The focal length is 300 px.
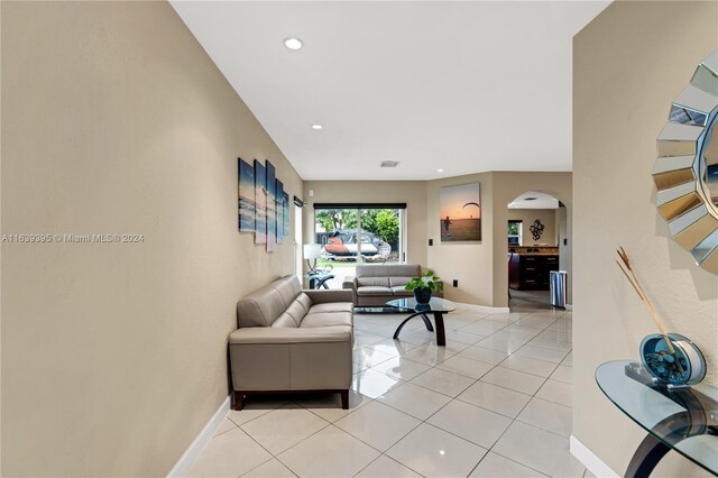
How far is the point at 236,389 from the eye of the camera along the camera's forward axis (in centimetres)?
235

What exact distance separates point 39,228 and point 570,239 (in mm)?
7182

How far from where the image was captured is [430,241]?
6434 millimetres

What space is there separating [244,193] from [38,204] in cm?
181

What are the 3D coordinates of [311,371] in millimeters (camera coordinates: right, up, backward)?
(-367, -1024, -2350)

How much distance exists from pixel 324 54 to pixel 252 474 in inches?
103

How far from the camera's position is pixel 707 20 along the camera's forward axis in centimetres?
117

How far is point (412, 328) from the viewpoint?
15.2 ft

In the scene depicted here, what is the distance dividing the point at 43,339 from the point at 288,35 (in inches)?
74.4

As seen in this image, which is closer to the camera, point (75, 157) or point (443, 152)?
point (75, 157)

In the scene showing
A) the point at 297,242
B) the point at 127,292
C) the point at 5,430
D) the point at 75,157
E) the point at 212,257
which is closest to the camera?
the point at 5,430

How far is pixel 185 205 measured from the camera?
1.79 metres

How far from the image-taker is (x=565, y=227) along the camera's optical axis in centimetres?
620

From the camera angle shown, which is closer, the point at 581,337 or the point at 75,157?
the point at 75,157

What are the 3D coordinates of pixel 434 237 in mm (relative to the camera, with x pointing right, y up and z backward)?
(1580, 35, -6363)

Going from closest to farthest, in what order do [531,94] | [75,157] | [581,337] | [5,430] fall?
[5,430]
[75,157]
[581,337]
[531,94]

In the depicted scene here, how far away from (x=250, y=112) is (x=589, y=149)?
9.05 ft

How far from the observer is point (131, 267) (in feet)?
4.35

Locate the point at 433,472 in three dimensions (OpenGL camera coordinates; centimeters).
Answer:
(42, -132, -172)

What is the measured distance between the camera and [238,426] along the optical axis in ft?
7.11

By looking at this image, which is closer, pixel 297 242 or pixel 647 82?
pixel 647 82

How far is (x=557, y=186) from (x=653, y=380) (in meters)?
5.21

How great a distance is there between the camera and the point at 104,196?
1179 millimetres
